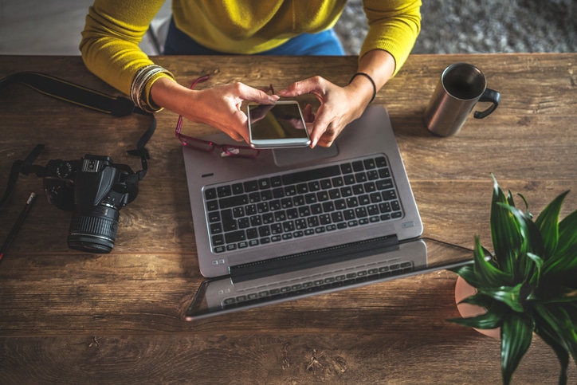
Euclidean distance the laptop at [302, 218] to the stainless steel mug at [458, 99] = 30.9 cm.
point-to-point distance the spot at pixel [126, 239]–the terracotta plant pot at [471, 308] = 54.5 cm.
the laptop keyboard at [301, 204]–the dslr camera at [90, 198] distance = 32.4 cm.
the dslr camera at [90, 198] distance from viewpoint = 87.3 cm.
